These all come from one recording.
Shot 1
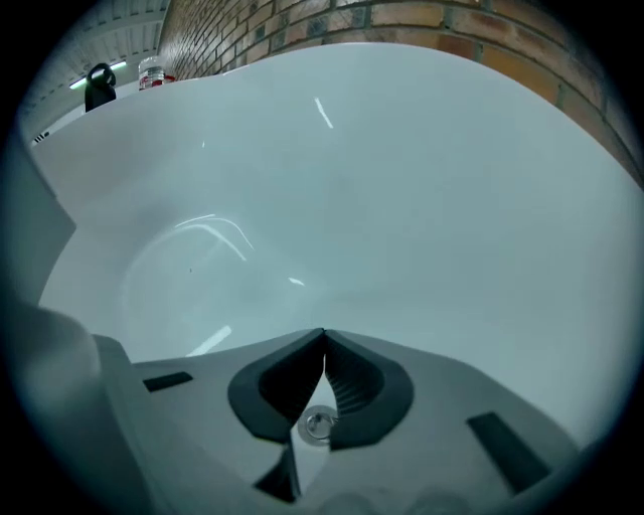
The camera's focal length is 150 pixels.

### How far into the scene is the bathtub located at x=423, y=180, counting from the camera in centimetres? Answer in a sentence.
It's roughly 14.1 cm from the lens.

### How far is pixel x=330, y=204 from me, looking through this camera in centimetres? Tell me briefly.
About 22.8 cm.

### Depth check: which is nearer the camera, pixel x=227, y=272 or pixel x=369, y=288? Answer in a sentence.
Pixel x=369, y=288 is in front.

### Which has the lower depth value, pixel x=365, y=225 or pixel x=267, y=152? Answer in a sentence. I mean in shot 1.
I'd say pixel x=365, y=225.

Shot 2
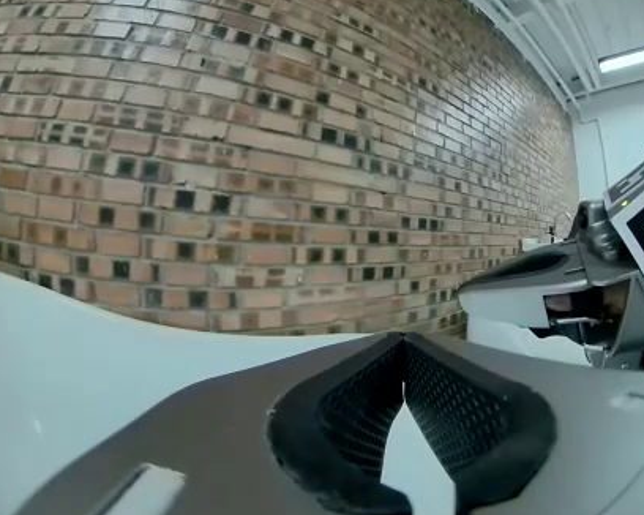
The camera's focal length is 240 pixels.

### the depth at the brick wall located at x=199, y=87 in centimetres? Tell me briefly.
51.6 cm or so.

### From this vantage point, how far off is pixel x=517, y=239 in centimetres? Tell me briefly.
About 109.6 cm.

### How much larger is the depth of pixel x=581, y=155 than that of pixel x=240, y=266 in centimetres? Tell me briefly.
Looks like 93.1 cm.

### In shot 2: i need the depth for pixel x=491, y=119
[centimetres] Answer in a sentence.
Pixel x=491, y=119 sits about 91.9 cm away.

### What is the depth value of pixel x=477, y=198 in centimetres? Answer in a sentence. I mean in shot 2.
The camera is 92.1 cm from pixel x=477, y=198.

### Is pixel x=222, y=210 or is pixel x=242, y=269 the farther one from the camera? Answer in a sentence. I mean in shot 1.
Pixel x=222, y=210, it's more distant.

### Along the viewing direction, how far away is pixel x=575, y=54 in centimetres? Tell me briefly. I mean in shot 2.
88.1 cm, roughly.

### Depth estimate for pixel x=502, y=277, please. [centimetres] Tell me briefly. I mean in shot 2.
About 14.9 cm from the camera.

